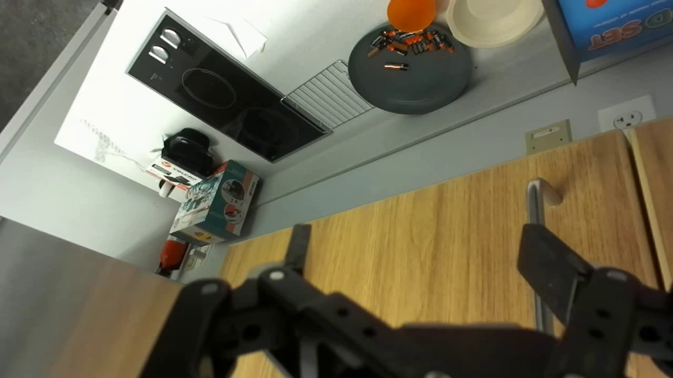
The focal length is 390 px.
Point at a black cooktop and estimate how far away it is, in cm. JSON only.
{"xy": [190, 71], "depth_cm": 98.0}
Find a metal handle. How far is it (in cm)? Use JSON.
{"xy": [540, 193], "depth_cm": 19.8}
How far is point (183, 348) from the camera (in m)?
0.086
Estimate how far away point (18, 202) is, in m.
1.420
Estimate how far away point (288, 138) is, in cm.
115.6
